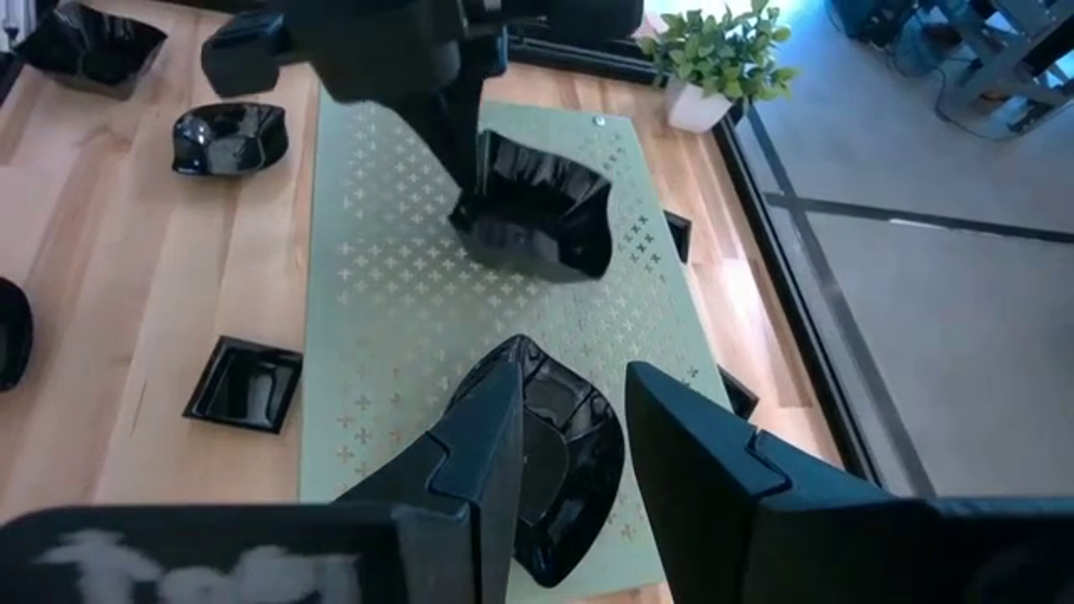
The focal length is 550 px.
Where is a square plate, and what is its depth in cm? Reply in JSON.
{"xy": [252, 374], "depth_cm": 38.6}
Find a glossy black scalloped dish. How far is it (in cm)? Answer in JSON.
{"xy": [573, 430], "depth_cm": 25.2}
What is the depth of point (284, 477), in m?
0.37
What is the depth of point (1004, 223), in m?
2.48
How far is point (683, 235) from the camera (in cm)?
59.3
